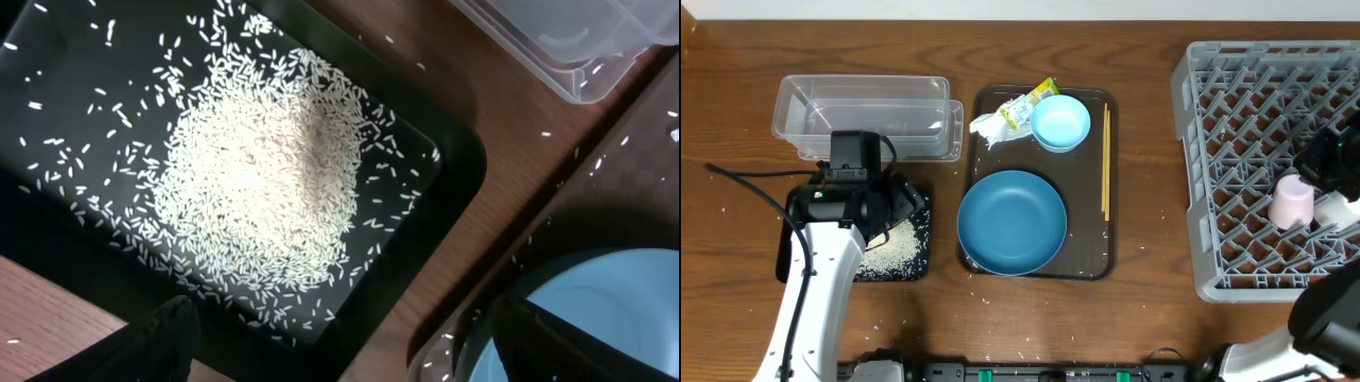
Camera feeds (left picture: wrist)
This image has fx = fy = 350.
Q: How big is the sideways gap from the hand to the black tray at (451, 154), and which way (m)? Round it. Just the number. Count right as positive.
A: 0.07
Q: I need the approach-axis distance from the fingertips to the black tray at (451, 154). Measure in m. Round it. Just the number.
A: 0.13
